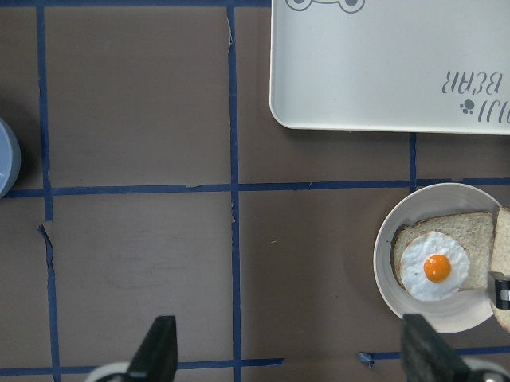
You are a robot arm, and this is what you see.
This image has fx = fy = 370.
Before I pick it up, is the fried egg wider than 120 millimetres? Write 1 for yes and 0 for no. 0
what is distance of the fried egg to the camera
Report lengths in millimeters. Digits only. 471
